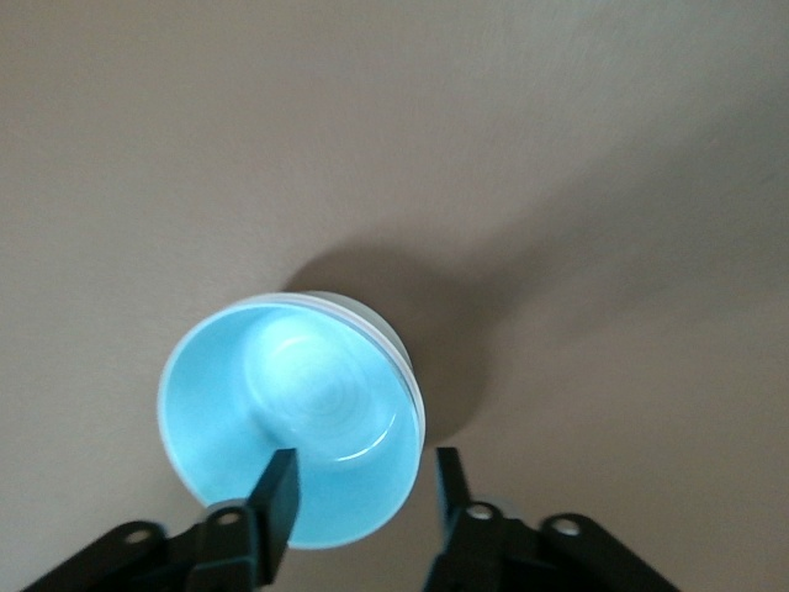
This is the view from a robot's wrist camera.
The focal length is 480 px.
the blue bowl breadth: 11.2cm
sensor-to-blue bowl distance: 24.1cm
